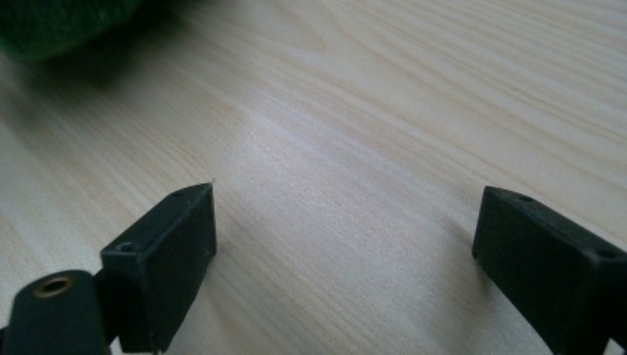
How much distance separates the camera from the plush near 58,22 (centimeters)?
11.0
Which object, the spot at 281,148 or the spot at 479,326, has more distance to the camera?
spot at 281,148
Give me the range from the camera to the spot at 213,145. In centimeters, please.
12.3
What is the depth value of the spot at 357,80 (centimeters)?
13.9
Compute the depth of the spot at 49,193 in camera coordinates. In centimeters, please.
11.3
